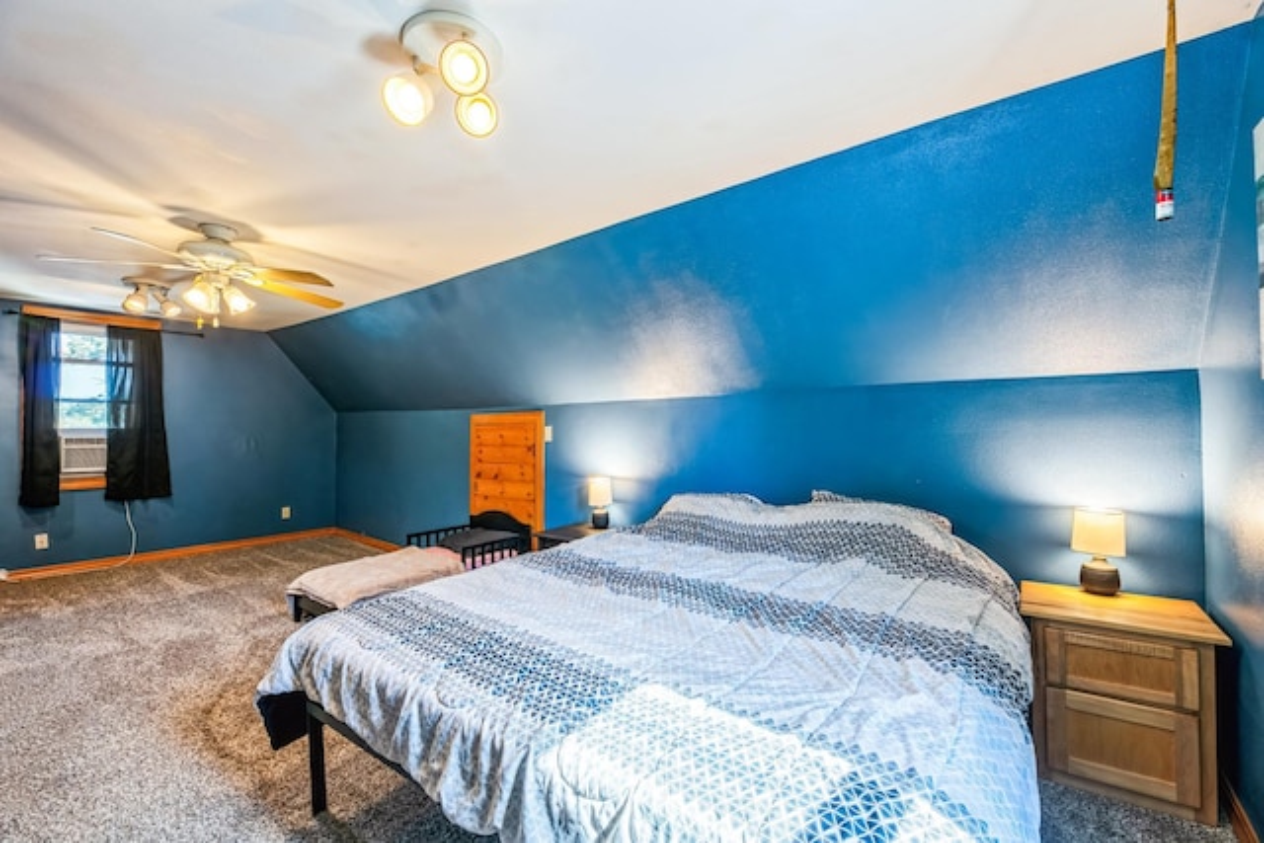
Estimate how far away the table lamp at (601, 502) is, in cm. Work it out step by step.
Edges: (599, 475), (599, 530)
True span ≈ 37.9 cm
Span in pixels = 530 - 475 = 55 px
Focal length ≈ 540 px
Distance = focal length × true span / span in pixels = 540 × 37.9 / 55 = 372.1 cm
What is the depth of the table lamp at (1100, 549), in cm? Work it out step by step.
Edges: (1100, 508), (1096, 595)
True span ≈ 34.3 cm
Span in pixels = √((1100 - 1096)² + (595 - 508)²) = 87 px
Distance = focal length × true span / span in pixels = 540 × 34.3 / 87 = 212.9 cm
